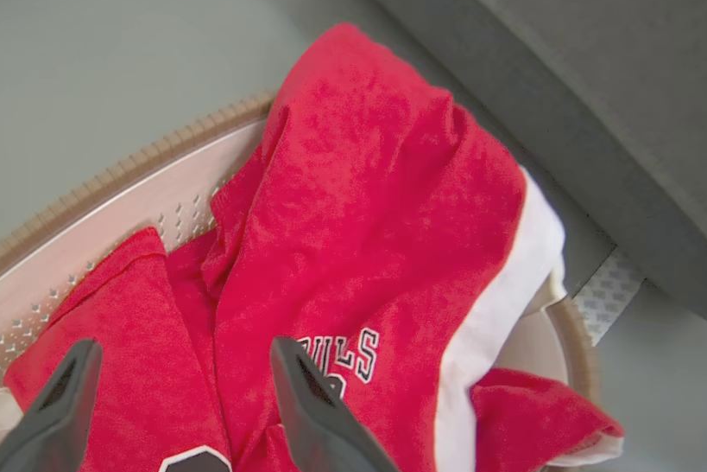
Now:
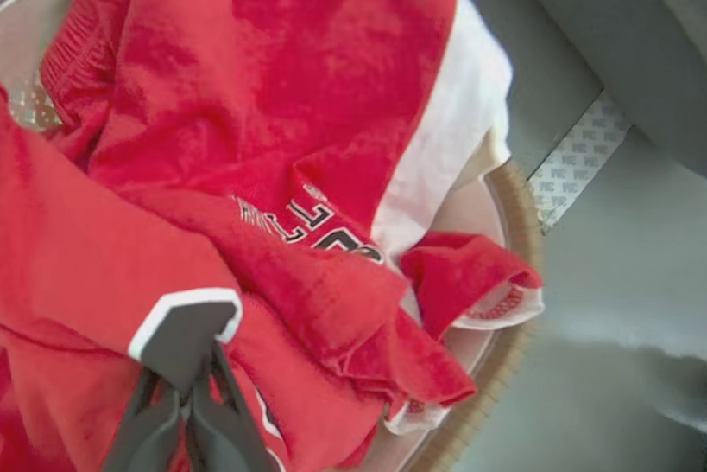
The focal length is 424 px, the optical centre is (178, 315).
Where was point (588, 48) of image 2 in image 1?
[600, 218]
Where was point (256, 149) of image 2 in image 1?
[344, 267]
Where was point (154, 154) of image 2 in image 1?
[270, 262]
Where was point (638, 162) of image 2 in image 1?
[654, 311]
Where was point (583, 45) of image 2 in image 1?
[596, 215]
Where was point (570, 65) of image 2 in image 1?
[585, 230]
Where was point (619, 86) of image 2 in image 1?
[630, 248]
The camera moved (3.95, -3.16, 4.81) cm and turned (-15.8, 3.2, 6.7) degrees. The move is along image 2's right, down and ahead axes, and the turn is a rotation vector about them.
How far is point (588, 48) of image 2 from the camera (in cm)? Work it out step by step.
Same point in image 1: (600, 218)
Lens distortion: too large to triangulate
Depth by eye ~ 29.4 cm
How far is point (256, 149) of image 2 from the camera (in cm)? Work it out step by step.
Same point in image 1: (344, 267)
Lens distortion: small
Corrected for the turn = (344, 267) rotated by (15.8, -3.2, -6.7) degrees = (315, 125)
Parallax in x = 315 - 256 = 59 px
Pixels from centre = 315 - 178 = 137 px
Depth = (focal length * move right - pixels from centre * move ahead) / parallax = (424 * 3.95 - 137 * 4.81) / 59 = (1674.8 - 658.97) / 59 = 1015.83 / 59 = 17.2 cm
